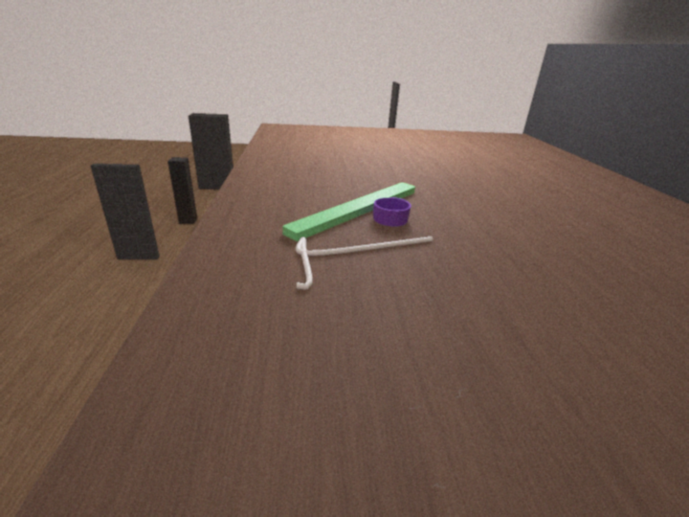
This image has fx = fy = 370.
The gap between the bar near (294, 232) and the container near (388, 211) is 1.3 cm.
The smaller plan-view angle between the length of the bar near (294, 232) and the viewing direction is 40°.
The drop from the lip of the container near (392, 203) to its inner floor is 2.0 cm.
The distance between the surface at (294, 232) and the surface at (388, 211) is 14.9 cm.
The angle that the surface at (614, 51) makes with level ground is 90°.
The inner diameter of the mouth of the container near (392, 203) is 5.3 cm.
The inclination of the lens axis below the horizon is 30°.
